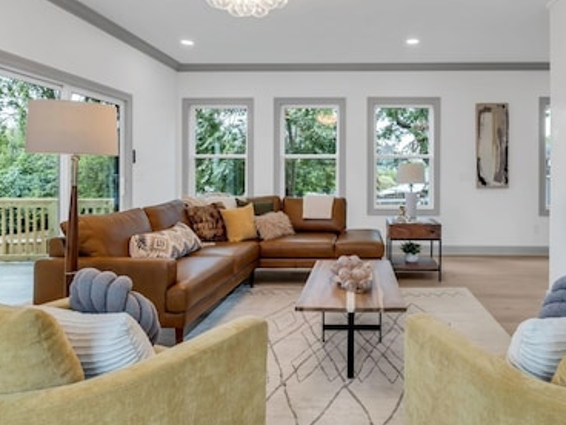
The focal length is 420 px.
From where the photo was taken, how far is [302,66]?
587cm

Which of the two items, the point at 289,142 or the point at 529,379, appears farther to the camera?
the point at 289,142

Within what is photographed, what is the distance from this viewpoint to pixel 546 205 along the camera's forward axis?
214 inches

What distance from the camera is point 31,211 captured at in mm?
4443

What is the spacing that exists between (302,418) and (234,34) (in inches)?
157

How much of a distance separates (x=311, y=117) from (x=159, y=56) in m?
2.15

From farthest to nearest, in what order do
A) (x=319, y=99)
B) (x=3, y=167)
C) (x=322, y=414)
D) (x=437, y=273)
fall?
(x=319, y=99), (x=437, y=273), (x=3, y=167), (x=322, y=414)

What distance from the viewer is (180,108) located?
20.8 feet

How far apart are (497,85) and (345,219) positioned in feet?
9.35

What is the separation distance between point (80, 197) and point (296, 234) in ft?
7.50

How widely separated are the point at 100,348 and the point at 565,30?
377 centimetres

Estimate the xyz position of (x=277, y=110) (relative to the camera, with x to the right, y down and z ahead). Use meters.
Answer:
(-0.05, -1.49, 6.08)

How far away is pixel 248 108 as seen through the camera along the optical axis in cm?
616

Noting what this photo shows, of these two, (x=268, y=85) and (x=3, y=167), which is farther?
(x=268, y=85)

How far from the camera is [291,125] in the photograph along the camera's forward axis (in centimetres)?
615

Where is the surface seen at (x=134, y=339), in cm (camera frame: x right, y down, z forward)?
(-42, 37, 140)

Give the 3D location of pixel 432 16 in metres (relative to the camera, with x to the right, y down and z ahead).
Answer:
(1.46, -1.91, 3.79)

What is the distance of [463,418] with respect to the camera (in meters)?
1.22

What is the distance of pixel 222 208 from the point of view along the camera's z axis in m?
4.93

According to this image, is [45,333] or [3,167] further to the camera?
[3,167]

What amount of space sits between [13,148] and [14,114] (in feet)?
0.91

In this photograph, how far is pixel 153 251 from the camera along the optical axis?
3423 millimetres

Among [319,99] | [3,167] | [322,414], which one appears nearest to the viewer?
[322,414]
